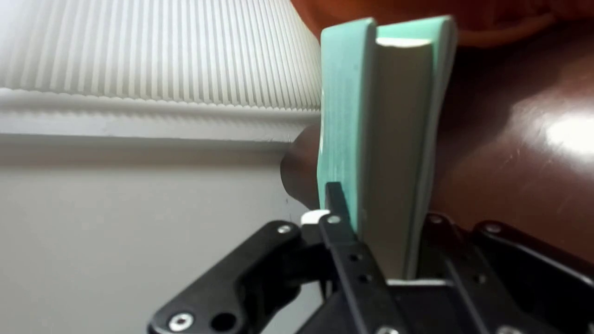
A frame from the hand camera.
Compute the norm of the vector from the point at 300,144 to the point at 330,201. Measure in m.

0.518 m

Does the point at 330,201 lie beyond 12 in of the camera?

No

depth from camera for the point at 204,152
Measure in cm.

81.7 cm

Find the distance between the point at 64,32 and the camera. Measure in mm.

744 mm

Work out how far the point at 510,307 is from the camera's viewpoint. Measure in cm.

7.5 cm

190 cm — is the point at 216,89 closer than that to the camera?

Yes

